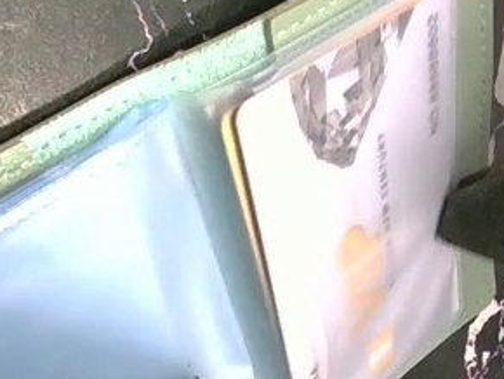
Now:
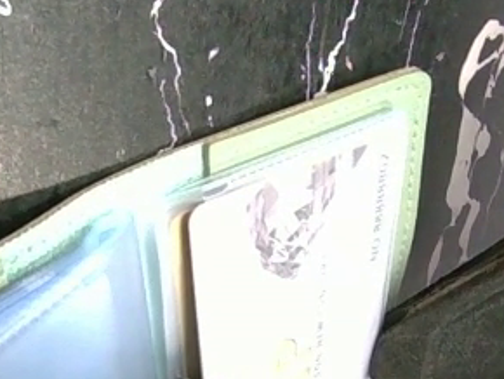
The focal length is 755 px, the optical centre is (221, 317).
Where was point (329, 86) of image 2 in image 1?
out of view
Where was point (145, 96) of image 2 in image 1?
out of view
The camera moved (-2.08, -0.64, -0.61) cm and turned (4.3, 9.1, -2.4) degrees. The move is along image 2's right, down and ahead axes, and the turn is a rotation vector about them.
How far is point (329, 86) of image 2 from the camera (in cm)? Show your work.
Match in image 1: out of view, so can't triangulate
Depth ≈ 14.6 cm
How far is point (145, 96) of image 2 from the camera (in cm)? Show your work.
Match in image 1: out of view, so can't triangulate
Depth ≈ 11.7 cm
